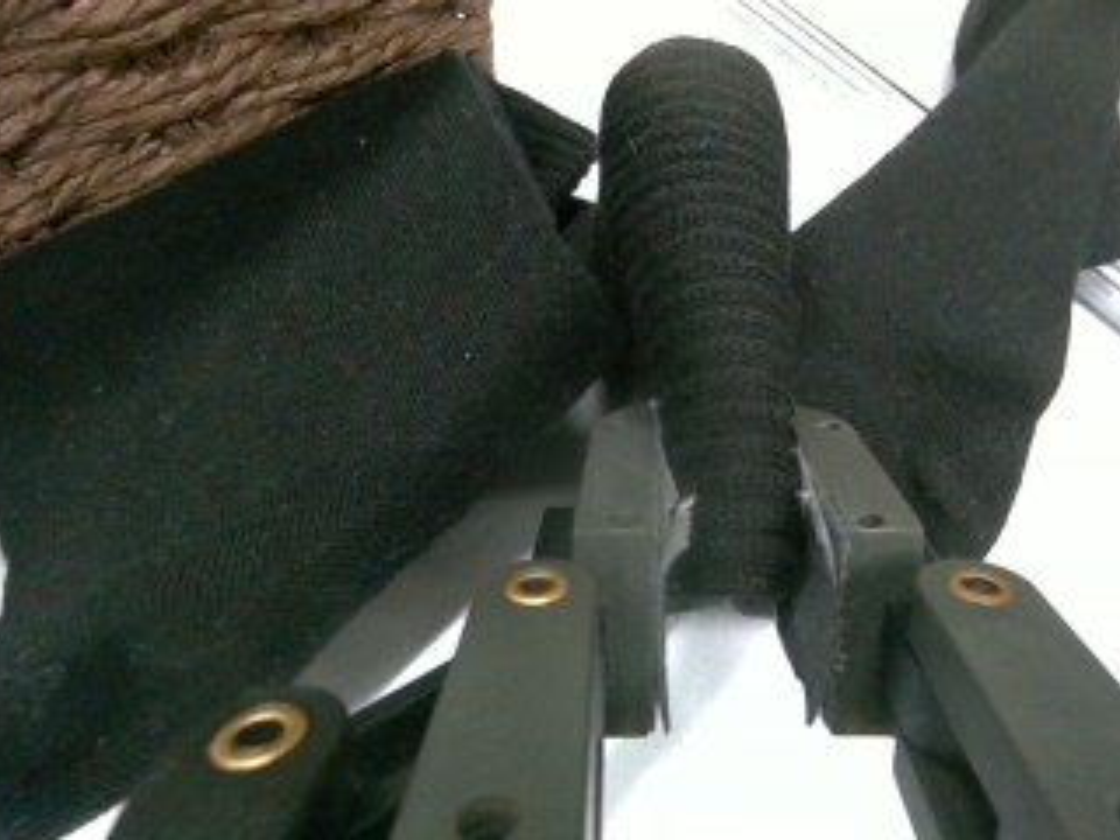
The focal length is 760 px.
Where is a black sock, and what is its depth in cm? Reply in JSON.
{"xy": [250, 376], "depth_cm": 10.2}
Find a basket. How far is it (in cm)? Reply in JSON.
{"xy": [68, 96], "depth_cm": 9.8}
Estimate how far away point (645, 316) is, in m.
0.09
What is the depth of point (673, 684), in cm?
11.1
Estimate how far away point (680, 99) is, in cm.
9.3
